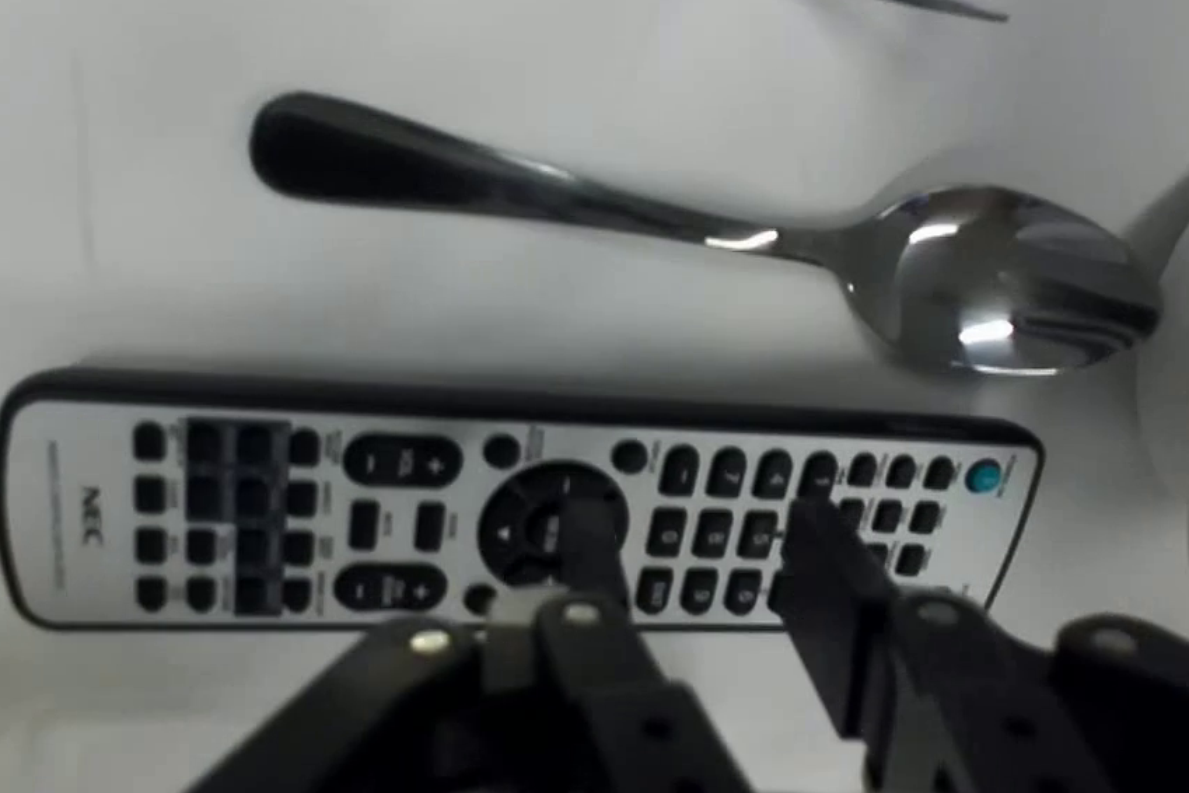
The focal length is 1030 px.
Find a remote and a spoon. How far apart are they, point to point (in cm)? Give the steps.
Remote: at (461, 507), depth ≈ 19.8 cm
Spoon: at (986, 283), depth ≈ 20.5 cm
Gap in the image plane ≈ 11.3 cm
Depth gap = 20.5 - 19.8 = 0.7 cm
Total distance = sqrt(gap in the image plane^2 + depth gap^2) = sqrt(11.3^2 + 0.7^2) = 11.3 cm
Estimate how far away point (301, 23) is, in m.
0.17
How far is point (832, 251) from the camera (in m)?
0.21
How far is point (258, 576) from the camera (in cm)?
19.7
